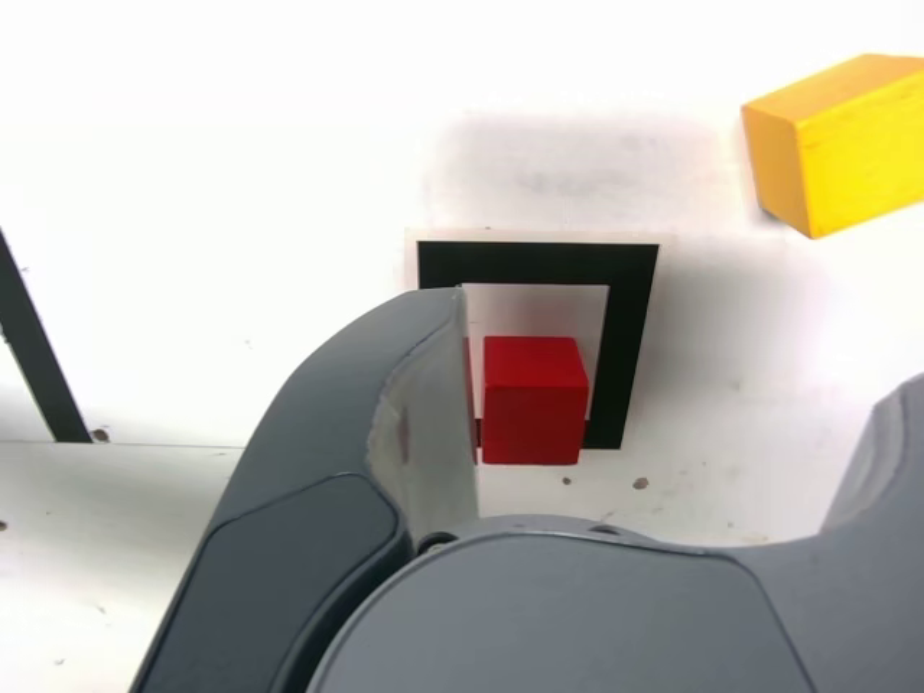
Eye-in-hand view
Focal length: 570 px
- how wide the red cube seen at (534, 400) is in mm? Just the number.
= 40
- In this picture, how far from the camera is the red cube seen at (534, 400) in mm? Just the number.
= 218
